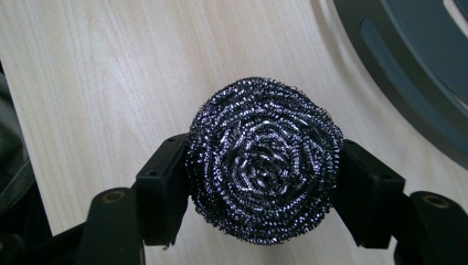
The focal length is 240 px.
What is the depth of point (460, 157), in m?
0.154
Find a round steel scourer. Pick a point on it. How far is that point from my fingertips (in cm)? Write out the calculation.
Where the fingertips would meet: at (252, 146), depth ≈ 11.2 cm
Round steel scourer: at (265, 141), depth ≈ 6.6 cm
Ahead = object depth − fingertip depth = 6.6 − 11.2 = -4.6 cm
Right of the fingertips ≈ 0.0 cm
Down from the fingertips ≈ -0.4 cm
Distance = √(ahead² + right² + down²) = √((-4.6)² + 0.0² + (-0.4)²) = 4.6 cm
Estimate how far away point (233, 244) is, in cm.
16.1
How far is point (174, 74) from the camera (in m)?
0.165
